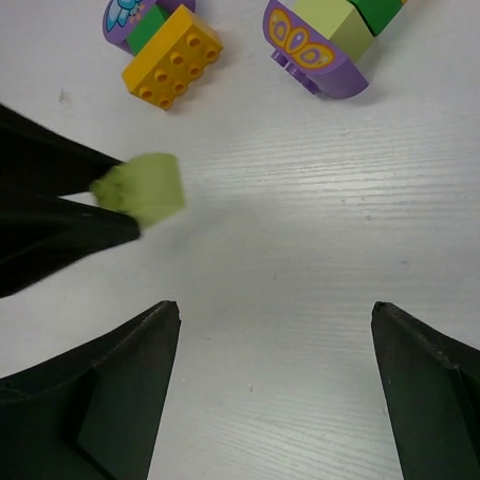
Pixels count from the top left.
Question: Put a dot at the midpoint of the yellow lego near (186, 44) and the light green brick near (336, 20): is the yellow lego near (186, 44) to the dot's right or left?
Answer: left

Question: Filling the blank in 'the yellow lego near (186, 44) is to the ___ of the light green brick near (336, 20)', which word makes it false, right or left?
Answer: right

